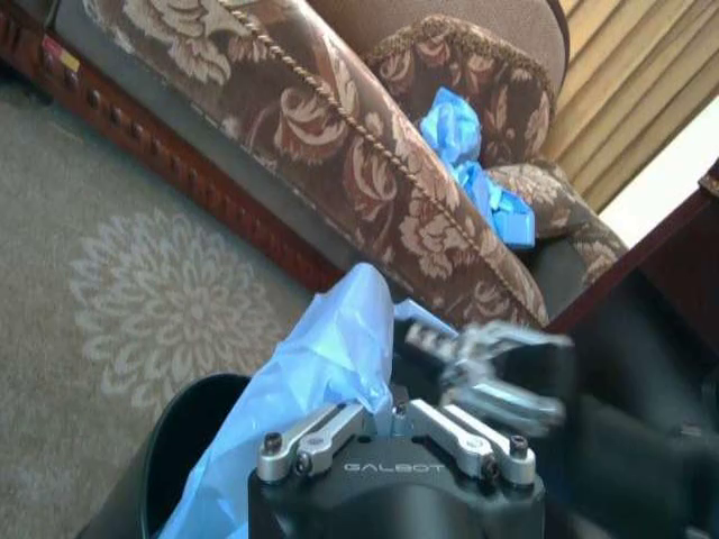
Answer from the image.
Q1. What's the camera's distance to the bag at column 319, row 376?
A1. 186 millimeters

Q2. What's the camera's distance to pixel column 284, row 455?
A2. 128 millimeters

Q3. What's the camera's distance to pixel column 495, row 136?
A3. 1509 millimeters

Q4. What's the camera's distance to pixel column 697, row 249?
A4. 547 millimeters

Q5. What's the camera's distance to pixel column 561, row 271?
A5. 1226 millimeters

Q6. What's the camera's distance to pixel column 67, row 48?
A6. 670 millimeters

